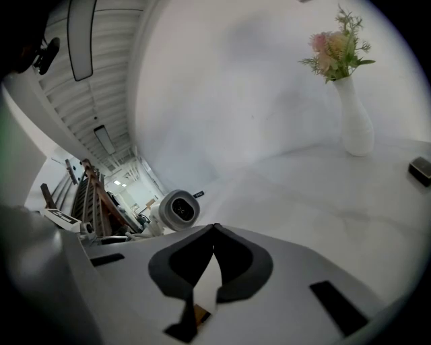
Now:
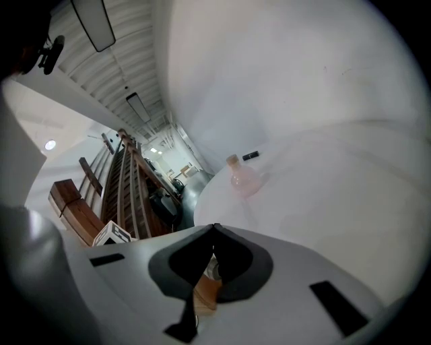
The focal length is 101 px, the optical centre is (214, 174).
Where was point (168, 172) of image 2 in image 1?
[133, 206]
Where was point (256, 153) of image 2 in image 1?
[202, 193]
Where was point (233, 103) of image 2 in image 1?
[187, 146]
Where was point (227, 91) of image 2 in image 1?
[182, 136]
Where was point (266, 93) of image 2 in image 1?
[210, 140]
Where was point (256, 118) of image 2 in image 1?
[205, 159]
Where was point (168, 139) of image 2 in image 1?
[132, 171]
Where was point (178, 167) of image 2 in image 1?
[143, 201]
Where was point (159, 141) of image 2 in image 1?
[124, 173]
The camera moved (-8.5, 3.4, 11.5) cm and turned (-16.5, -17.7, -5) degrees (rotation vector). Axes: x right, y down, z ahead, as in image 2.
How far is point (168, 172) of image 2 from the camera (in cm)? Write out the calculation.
Same point in image 1: (133, 206)
Lens distortion: too large to triangulate
Depth ≈ 417.3 cm
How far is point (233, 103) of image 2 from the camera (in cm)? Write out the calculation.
Same point in image 1: (187, 146)
Lens distortion: too large to triangulate
Depth ≈ 64.9 cm
